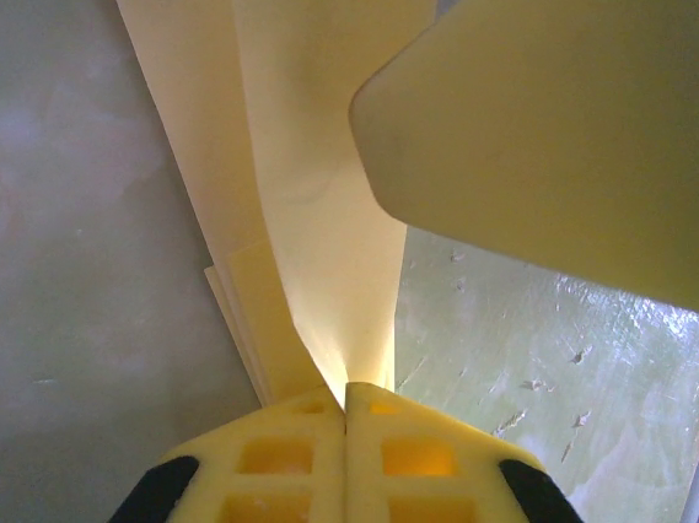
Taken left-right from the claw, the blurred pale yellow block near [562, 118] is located 1.6 centimeters to the right.
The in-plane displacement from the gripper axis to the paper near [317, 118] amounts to 0.6 centimeters to the left and 4.5 centimeters up.
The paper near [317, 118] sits 5.2 centimeters from the gripper's fingertips.
